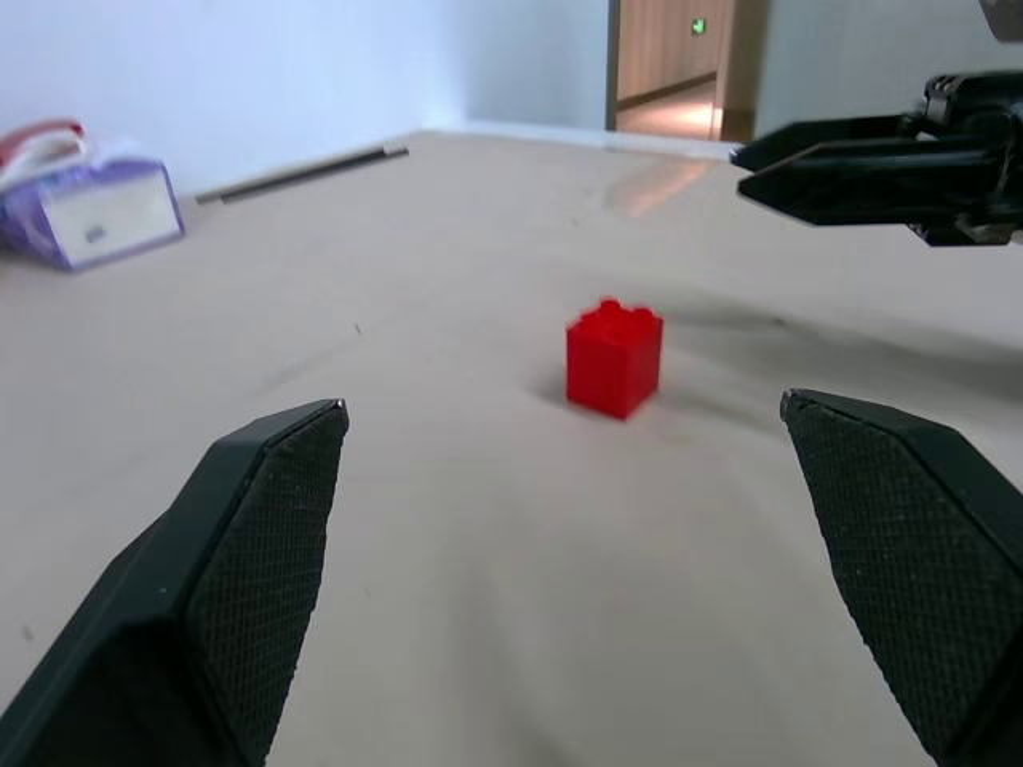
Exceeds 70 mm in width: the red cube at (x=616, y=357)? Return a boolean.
false
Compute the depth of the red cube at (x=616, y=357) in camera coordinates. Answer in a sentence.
The red cube at (x=616, y=357) has a depth from the camera of 24.6 cm.
